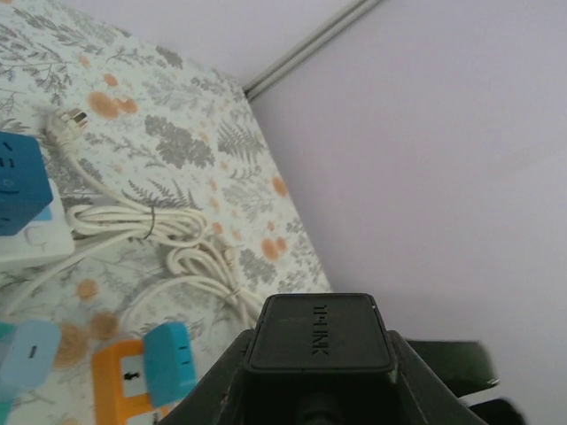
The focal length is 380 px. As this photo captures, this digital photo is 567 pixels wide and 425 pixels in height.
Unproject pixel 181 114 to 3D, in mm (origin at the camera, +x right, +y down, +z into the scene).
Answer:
(-165, -159, 635)

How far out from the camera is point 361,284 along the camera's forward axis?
2.573ft

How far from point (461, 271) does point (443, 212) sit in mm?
113

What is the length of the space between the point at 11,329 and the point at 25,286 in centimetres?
8.0

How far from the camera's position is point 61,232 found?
14.11 inches

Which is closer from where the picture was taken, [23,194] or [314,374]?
[314,374]

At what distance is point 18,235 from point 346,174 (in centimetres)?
59.1

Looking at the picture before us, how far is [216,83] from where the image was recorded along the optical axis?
775 millimetres

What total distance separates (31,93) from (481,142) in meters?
0.665

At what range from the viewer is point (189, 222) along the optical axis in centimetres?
48.3

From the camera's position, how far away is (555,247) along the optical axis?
1.971ft

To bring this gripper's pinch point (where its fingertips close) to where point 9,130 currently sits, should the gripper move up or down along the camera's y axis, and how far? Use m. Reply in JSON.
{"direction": "up", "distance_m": 0.116}

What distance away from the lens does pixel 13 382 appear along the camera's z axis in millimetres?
248

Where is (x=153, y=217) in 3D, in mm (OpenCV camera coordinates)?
(-144, 5, 440)

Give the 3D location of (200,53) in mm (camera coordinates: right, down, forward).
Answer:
(-155, -301, 735)

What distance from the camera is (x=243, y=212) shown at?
2.120ft

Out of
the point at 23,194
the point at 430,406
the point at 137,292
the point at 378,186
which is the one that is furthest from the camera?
the point at 378,186

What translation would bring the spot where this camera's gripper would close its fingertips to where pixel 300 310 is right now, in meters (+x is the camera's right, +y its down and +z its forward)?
(-0.004, -0.009, 0.003)

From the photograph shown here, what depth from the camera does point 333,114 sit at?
2.640ft

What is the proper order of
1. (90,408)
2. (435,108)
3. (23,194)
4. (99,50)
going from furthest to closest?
(435,108)
(99,50)
(90,408)
(23,194)

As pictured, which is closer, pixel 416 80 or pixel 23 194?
pixel 23 194

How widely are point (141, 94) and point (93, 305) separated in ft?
1.083

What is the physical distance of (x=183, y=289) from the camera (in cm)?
47.6

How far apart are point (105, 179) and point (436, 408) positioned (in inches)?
18.34

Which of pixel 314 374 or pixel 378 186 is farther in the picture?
pixel 378 186

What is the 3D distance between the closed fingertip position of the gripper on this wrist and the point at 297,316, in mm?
10

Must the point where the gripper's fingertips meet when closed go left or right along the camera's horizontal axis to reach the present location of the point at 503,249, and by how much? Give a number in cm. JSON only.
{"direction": "right", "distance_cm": 37.7}
